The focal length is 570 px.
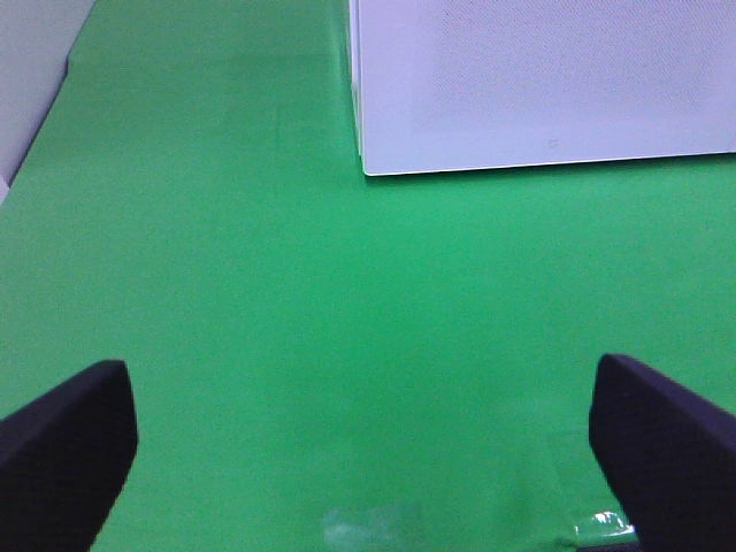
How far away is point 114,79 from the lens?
66.9 cm

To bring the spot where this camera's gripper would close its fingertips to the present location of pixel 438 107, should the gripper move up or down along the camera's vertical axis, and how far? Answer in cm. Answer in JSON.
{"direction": "up", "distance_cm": 15.2}

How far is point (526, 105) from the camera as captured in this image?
47.9cm

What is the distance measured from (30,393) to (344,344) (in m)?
0.221

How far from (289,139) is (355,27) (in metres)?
0.174

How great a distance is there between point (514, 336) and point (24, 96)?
0.559m

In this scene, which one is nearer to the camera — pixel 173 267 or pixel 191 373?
pixel 191 373

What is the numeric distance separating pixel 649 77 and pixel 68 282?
0.502 m

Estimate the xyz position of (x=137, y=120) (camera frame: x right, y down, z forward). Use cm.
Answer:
(-24.6, -14.1, 61.5)

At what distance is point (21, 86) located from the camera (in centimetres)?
60.4

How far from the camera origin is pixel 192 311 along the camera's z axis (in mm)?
443

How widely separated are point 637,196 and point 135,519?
467 mm

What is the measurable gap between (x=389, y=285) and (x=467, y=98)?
16.8 centimetres

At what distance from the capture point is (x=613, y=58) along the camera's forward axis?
453 millimetres

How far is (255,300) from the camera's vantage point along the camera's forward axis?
0.447 meters

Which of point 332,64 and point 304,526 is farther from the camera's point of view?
point 332,64

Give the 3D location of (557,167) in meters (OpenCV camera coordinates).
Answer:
(0.182, -0.080, 0.542)

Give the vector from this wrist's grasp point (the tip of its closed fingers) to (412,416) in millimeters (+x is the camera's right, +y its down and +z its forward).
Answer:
(31, 78, 257)

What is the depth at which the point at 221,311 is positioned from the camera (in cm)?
44.2

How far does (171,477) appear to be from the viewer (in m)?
0.356

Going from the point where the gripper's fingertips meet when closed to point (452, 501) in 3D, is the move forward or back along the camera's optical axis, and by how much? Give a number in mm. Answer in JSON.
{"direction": "forward", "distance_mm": 220}

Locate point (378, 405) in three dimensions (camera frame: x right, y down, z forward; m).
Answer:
(0.009, 0.104, 0.384)

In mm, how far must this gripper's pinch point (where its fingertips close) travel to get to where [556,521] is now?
269

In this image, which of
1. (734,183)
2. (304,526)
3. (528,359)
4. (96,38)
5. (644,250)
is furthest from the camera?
(96,38)

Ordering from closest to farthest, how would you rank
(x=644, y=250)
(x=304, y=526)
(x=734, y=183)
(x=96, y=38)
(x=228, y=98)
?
(x=304, y=526)
(x=644, y=250)
(x=734, y=183)
(x=228, y=98)
(x=96, y=38)

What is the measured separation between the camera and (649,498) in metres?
0.102
